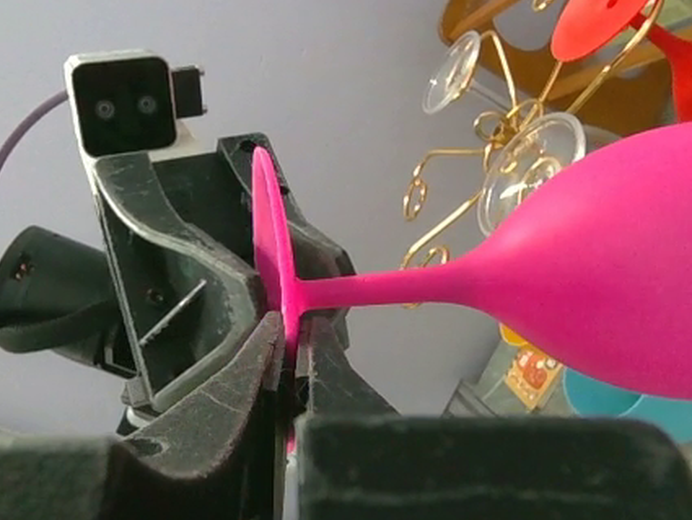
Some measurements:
What's the 3D distance point [661, 88] to point [197, 375]? Reply in plain English.
The vector from point [661, 88] to point [197, 375] has a length of 760 millimetres.
What's the 3D distance point [645, 333] to point [541, 320]? Reply in plain English.
The vector from point [645, 333] to point [541, 320] has a length of 24 millimetres.
What's the 3D distance point [554, 398] to point [499, 400]? Reply in plain English.
The vector from point [554, 398] to point [499, 400] has a length of 103 millimetres.
Is point [684, 357] farther from the camera than point [554, 398]? True or false?
False.
Of point [499, 400] and point [541, 320], which one is farther from the camera? Reply in plain English.
Between point [541, 320] and point [499, 400], the more distant from the lens is point [499, 400].
If I'm looking through this camera, how far away is point [645, 333]? Reply in plain English.
The depth of point [645, 333] is 150 millimetres.
Of point [661, 88] and point [197, 375], is the latter farther from the camera? True or false?
False.
